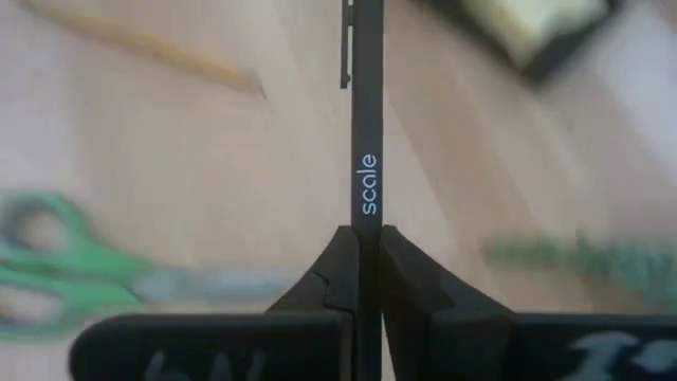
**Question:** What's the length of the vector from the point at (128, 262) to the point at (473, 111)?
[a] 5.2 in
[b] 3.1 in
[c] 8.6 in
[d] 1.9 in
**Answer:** c

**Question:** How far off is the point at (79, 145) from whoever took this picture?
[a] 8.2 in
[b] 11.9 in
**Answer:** a

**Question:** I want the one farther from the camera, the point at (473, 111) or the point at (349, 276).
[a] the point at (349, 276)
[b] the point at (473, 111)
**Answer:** b

